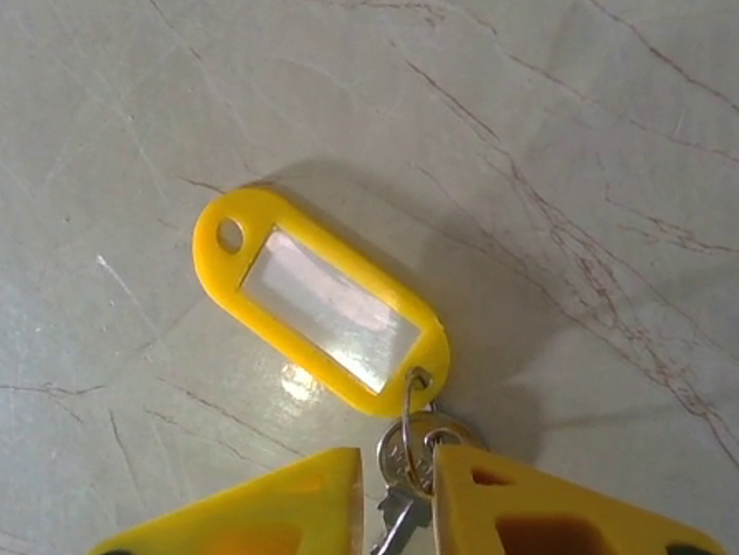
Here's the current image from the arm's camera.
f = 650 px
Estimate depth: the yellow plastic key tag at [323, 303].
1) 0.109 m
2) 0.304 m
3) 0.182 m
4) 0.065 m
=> 1) 0.109 m
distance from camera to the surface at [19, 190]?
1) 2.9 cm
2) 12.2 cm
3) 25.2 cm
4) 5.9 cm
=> 2) 12.2 cm
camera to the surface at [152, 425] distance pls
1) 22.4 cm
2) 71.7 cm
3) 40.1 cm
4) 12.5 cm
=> 4) 12.5 cm
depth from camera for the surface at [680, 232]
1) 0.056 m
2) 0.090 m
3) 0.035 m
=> 2) 0.090 m
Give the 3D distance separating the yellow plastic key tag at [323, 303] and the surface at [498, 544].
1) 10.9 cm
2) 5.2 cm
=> 2) 5.2 cm
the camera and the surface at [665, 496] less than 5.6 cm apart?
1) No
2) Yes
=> 1) No
